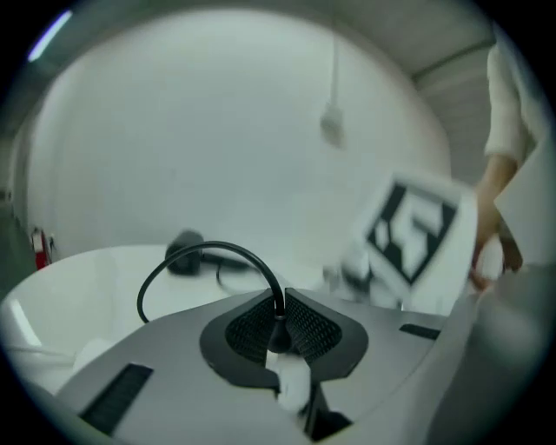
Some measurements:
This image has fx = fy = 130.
Given 500 millimetres, is the hair dryer at [184, 265] nearer the camera than that?
A: No
B: Yes
=> B
Please compute the straight-line distance between point [315, 205] and the hair dryer at [184, 265].
A: 445 millimetres
B: 274 millimetres
=> A
how far behind point [246, 242], depth-wise, is point [343, 216]?
A: 51 millimetres
B: 75 millimetres
=> B
Measured from the camera, is point [288, 275] farther than point [315, 205]?
A: No
B: Yes
=> A
Which is closer: point [218, 261], point [349, 127]?
A: point [349, 127]
B: point [218, 261]
=> B
